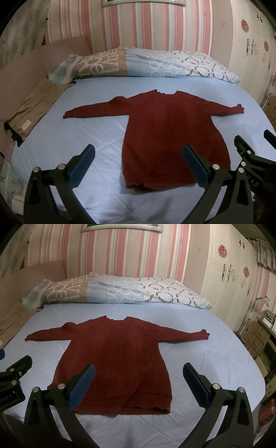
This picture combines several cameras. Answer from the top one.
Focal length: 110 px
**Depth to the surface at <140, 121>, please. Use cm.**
45.8

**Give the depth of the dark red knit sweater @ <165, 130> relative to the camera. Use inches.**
16.2

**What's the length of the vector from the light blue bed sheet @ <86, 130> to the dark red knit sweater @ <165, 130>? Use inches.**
13.4

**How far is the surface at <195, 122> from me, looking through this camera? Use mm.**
435

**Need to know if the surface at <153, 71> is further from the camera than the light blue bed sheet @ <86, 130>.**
Yes.

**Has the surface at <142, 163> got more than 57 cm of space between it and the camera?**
No.

